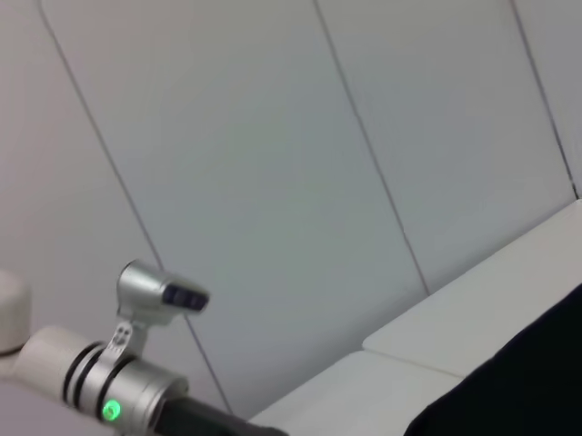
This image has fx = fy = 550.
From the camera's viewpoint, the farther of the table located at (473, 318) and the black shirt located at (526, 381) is the table.
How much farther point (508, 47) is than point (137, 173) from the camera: 220 millimetres.
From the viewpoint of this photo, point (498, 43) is 1014 millimetres away.
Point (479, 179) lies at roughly 1009 millimetres from the camera.
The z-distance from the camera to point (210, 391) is 843 millimetres.
